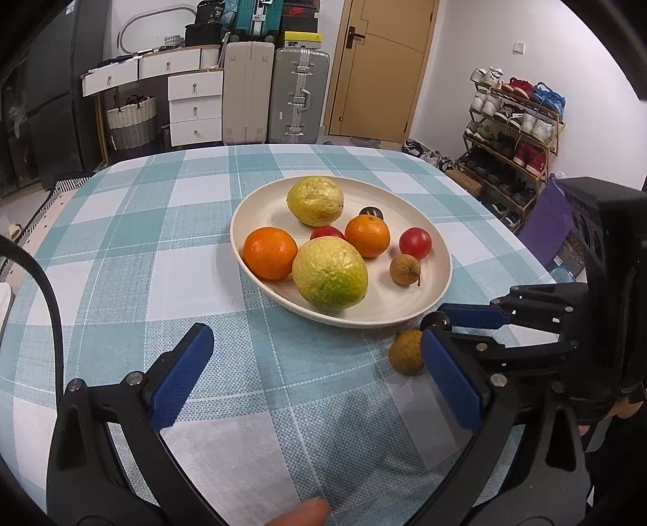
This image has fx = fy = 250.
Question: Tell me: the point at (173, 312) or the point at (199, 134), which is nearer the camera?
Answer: The point at (173, 312)

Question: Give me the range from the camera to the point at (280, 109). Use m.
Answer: 1.76 m

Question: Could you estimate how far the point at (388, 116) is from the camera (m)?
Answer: 2.47 m

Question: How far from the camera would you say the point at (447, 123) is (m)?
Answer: 2.18 m

